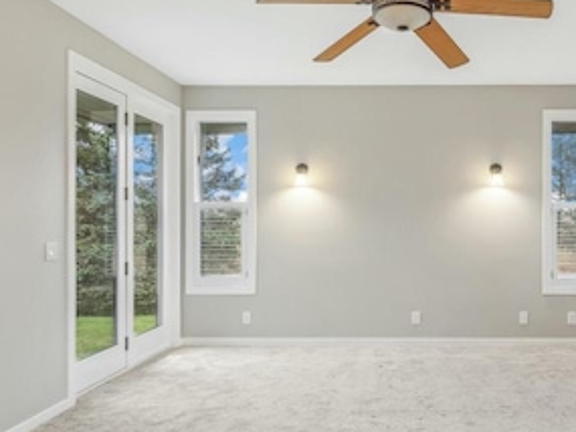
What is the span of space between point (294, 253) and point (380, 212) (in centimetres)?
98

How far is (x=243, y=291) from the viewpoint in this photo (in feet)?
19.6

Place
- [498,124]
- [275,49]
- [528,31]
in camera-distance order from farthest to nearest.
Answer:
1. [498,124]
2. [275,49]
3. [528,31]

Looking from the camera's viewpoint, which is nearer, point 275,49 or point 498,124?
point 275,49

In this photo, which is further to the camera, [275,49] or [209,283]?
[209,283]

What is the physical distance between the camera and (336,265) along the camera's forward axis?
5.77 metres

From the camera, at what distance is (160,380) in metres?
4.77

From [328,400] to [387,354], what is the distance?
4.65 feet

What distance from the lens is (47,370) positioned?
393 cm

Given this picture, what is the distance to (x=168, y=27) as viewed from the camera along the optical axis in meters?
4.31

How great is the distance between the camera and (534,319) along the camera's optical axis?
17.5 feet

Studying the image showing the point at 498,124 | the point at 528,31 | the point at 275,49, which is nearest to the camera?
the point at 528,31

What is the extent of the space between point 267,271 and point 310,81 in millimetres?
1966

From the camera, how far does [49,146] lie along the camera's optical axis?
3.96m

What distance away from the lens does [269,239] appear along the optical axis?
593 centimetres

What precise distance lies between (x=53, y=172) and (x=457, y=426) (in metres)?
3.03

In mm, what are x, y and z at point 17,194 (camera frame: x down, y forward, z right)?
(-118, 3660, -1514)

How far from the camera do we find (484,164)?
217 inches

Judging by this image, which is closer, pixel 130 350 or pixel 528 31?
pixel 528 31

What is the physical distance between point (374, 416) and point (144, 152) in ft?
10.6

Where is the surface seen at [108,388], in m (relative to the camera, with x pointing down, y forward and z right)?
(1.32, 4.62, -1.31)

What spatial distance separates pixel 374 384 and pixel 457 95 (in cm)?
304

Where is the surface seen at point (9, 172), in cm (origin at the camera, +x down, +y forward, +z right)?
(-24, 359, -152)
